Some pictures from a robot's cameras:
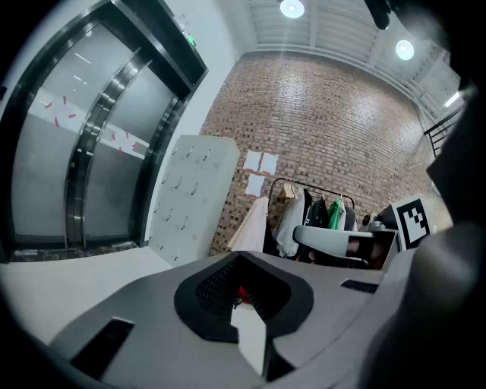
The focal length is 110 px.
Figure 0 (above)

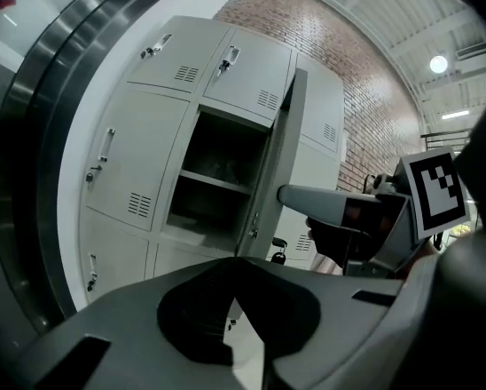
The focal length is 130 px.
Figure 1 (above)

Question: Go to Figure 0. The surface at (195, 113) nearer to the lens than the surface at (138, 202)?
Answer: No.

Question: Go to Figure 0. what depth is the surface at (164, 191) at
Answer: The surface at (164, 191) sits about 1.46 m away.

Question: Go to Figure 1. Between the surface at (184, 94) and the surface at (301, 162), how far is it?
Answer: Looks like 0.45 m.

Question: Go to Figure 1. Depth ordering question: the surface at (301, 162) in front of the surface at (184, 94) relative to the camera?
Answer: No.

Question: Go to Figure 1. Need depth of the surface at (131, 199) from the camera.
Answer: Around 0.32 m.

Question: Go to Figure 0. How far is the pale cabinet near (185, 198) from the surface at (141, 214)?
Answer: 0.77 m

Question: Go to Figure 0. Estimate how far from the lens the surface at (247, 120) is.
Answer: The depth is 1.79 m.

